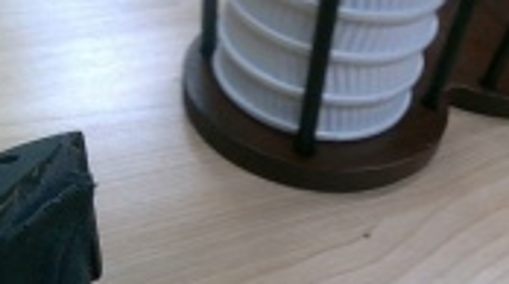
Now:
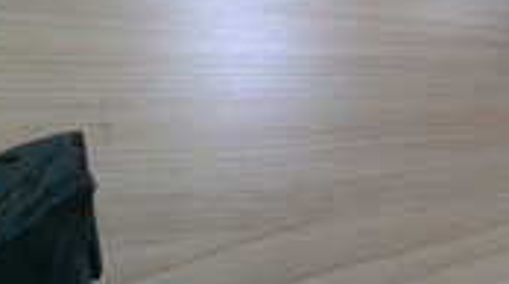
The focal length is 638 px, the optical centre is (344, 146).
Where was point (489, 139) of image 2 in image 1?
hidden
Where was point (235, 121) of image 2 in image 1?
out of view
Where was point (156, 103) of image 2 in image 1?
out of view
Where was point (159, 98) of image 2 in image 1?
out of view
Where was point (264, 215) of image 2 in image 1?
out of view
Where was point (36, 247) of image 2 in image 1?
on the gripper
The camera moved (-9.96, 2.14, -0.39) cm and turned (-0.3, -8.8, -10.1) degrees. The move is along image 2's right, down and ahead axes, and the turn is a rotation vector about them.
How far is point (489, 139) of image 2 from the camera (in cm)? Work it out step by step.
In image 1: hidden, so can't triangulate
Estimated depth ~ 19.9 cm
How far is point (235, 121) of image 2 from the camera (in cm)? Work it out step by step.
In image 1: out of view, so can't triangulate
Estimated depth ~ 17.6 cm
